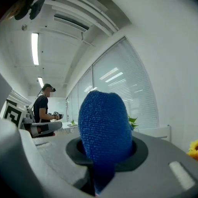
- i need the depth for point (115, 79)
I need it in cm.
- Around 87.9 cm.
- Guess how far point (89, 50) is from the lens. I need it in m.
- 1.754 m.
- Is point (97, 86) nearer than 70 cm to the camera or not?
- no
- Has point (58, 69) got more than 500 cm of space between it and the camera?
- no
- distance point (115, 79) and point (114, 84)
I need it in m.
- About 0.077 m, straight-line.
